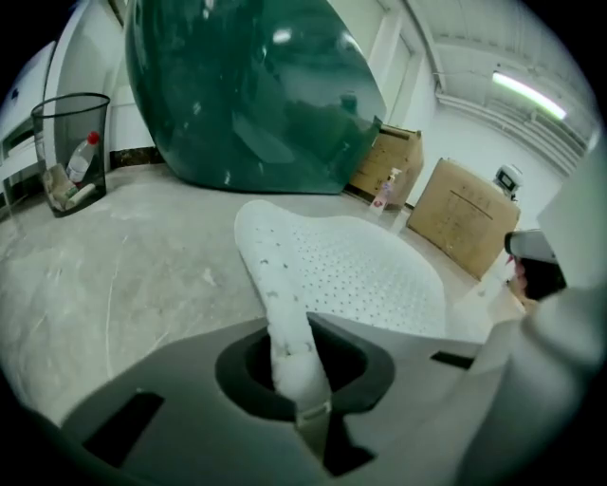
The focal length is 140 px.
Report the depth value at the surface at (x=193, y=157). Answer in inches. Looks like 10.6 in.
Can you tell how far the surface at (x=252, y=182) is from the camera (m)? It's 0.379 m away.
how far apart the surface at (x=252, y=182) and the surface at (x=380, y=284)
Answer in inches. Somewhere around 15.7 in.
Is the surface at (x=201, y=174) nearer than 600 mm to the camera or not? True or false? true
